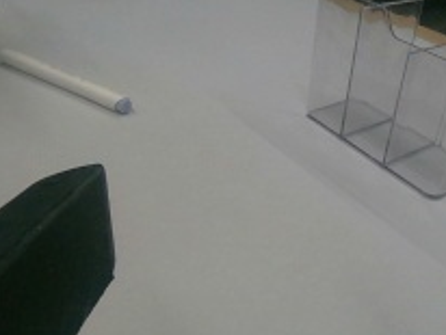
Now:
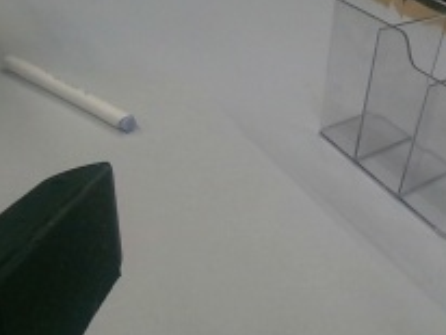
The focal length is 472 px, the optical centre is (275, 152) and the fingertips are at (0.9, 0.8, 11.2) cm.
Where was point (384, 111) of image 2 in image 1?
[365, 98]
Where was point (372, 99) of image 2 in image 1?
[354, 87]
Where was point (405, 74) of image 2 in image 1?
[387, 46]
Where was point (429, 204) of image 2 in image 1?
[413, 171]
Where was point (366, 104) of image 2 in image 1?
[349, 92]
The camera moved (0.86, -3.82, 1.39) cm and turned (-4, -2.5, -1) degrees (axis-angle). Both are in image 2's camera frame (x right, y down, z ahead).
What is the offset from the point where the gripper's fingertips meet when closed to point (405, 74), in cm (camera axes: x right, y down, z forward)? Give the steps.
Match in image 1: (387, 46)
Lens distortion: small
With the camera's turn undone = (387, 46) rotated by (4, 2.5, 1) degrees = (413, 12)
Disparity in y = 12 - 74 = -62 px
Pixels from centre = 12 - 152 = -140 px
Depth = (focal length × move down - pixels from centre × move ahead) / disparity = (472 × (-3.82) - (-140) × 1.39) / (-62) = (-1803.04 - (-194.6)) / (-62) = -1608.44 / (-62) = 25.9 cm
Right of the camera = (x - centre x) × depth / focal length = (405 - 275) × 25.9 / 472 = 7.1 cm
Down from the camera = (y - centre y) × depth / focal length = (74 - 152) × 25.9 / 472 = -4.3 cm
Offset = (right, down, depth) - fingertips = (7.1, -4.3, 25.9) - (0.9, 0.8, 11.2) = (6.2, -5.1, 14.7) cm
Between the fingers? no
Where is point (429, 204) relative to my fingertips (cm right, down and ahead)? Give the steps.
Match in image 1: (413, 171)
Lens distortion: small
With the camera's turn undone = (413, 171) rotated by (4, 2.5, 1) degrees = (436, 141)
Disparity in y = 141 - 204 = -63 px
Pixels from centre = 141 - 152 = -11 px
Depth = (focal length × move down - pixels from centre × move ahead) / disparity = (472 × (-3.82) - (-11) × 1.39) / (-63) = (-1803.04 - (-15.29)) / (-63) = -1787.75 / (-63) = 28.4 cm
Right of the camera = (x - centre x) × depth / focal length = (429 - 275) × 28.4 / 472 = 9.3 cm
Down from the camera = (y - centre y) × depth / focal length = (204 - 152) × 28.4 / 472 = 3.1 cm
Offset = (right, down, depth) - fingertips = (9.3, 3.1, 28.4) - (0.9, 0.8, 11.2) = (8.4, 2.3, 17.2) cm
Between the fingers? no
